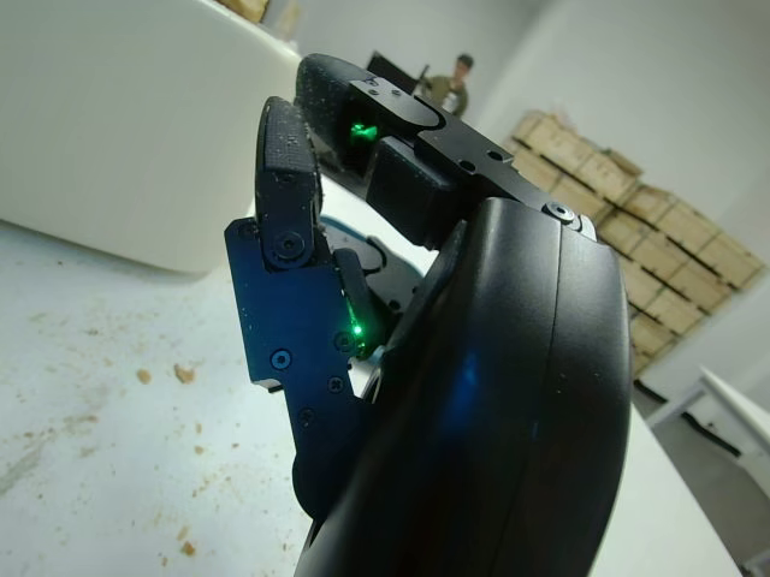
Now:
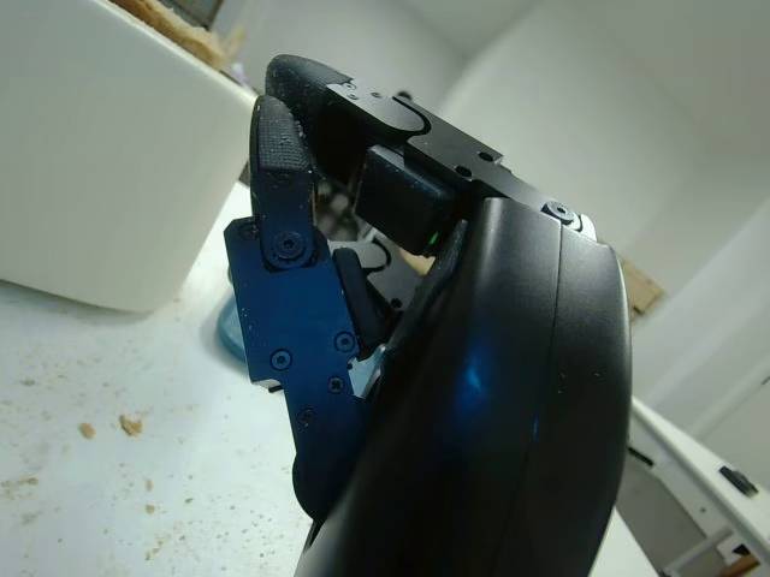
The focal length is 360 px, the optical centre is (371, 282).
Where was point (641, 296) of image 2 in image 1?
[737, 270]
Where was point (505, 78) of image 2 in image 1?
[578, 29]
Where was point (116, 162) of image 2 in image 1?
[160, 122]
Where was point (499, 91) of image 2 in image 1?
[571, 44]
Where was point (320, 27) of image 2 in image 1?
out of view
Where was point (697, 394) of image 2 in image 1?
out of view
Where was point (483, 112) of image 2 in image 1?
[551, 69]
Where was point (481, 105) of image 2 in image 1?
[550, 61]
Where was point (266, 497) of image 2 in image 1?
hidden
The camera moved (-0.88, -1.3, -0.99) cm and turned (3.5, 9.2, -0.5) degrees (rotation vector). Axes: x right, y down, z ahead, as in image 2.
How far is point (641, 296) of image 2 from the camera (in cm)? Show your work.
Same point in image 1: (737, 270)
Lens distortion: too large to triangulate
Depth by eye: about 324.5 cm
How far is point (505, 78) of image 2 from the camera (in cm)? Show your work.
Same point in image 1: (578, 29)
Lens distortion: small
Corrected for the turn = (578, 29) rotated by (-3.5, -9.2, 0.5) degrees = (503, 78)
Shift in x = 503 - 505 = -2 px, too small to triangulate
Depth by eye: about 340.6 cm
